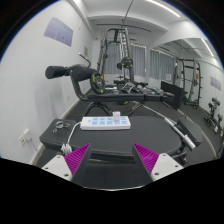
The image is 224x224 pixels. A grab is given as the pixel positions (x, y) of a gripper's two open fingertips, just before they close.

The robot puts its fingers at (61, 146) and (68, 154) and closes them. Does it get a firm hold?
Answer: Yes

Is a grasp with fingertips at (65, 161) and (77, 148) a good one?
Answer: No

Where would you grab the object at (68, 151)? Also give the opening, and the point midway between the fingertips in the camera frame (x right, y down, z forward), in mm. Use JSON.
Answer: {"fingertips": [[61, 152], [70, 145]], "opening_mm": 62, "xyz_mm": [-213, 175, 338]}

